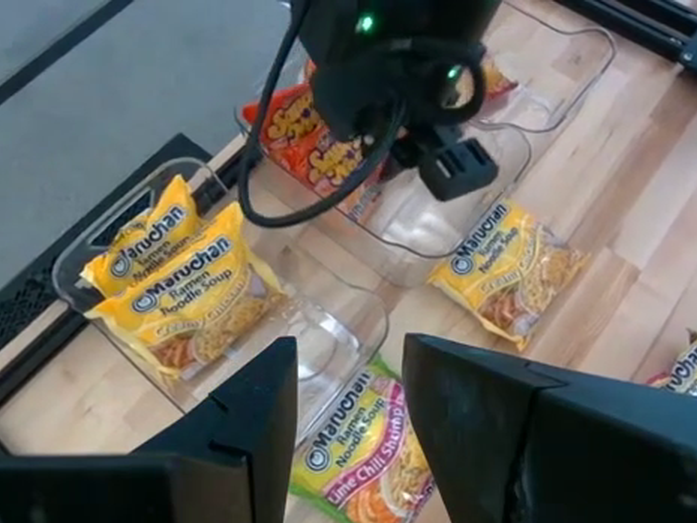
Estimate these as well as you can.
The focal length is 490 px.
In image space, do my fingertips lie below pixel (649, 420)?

No.

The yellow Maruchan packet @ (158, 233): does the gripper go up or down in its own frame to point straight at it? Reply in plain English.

It's down in the gripper's frame.

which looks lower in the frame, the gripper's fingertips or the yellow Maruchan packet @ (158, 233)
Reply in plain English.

The gripper's fingertips are lower in the frame.

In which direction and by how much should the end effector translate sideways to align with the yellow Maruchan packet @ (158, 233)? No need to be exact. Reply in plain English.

That's 141 millimeters left.

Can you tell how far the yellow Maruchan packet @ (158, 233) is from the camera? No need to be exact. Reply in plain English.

Maybe 429 millimeters.

